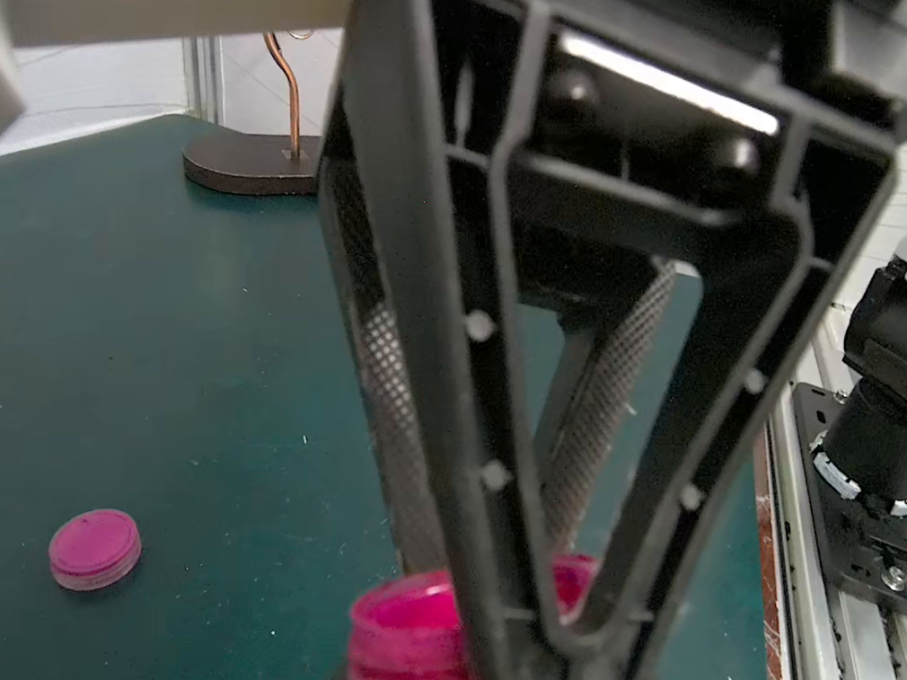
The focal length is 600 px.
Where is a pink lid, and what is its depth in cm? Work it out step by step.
Location: (93, 548)
Endpoints: (82, 514), (106, 584)
Apparent span = sqrt((106 - 82)^2 + (584 - 514)^2) = 74 px
Actual span: about 3.4 cm
Distance from the camera = focal length * actual span / apparent span = 600 * 3.4 / 74 = 27.6 cm
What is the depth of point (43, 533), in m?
0.274
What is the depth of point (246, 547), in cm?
28.9
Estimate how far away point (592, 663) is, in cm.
7.6
